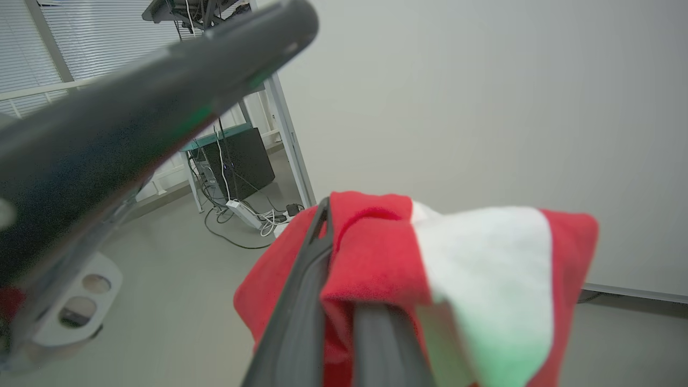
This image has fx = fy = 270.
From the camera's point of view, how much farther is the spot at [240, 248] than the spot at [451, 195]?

0.65 meters

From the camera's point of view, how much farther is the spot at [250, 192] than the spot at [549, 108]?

1.69 meters

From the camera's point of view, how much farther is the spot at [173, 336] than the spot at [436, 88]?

0.31 meters

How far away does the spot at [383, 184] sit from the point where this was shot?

0.76 meters

